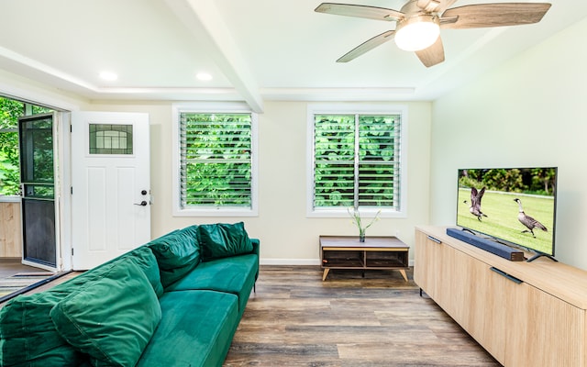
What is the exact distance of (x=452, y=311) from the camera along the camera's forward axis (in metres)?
2.27

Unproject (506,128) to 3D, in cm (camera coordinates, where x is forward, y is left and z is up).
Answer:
(246, -198, 51)

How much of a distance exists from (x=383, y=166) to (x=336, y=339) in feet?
8.34

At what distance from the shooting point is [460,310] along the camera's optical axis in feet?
7.13

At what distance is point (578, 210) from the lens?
1.83 meters

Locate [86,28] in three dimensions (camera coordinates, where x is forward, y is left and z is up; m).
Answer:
(2.03, 1.58, 1.18)

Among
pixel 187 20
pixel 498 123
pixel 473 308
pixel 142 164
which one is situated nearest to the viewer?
pixel 187 20

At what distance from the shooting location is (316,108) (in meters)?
3.82

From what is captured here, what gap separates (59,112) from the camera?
3.42 metres

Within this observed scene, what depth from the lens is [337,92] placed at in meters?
3.42

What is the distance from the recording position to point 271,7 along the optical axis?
1788 millimetres

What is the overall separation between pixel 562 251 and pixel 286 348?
216cm

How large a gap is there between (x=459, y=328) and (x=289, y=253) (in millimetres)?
2202

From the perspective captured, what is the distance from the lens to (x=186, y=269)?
226 cm

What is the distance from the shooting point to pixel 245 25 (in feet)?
6.56

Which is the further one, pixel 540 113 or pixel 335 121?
pixel 335 121

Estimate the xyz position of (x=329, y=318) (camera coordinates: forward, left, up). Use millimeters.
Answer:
(2467, -337, -1259)

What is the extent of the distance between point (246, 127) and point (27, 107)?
3.14m

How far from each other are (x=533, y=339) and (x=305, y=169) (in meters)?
2.84

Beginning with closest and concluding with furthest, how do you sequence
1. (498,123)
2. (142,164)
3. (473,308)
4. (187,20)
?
(187,20) → (473,308) → (498,123) → (142,164)

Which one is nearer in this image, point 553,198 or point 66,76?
point 553,198

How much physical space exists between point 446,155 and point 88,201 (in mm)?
4721

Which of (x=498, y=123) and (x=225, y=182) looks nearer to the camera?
(x=498, y=123)
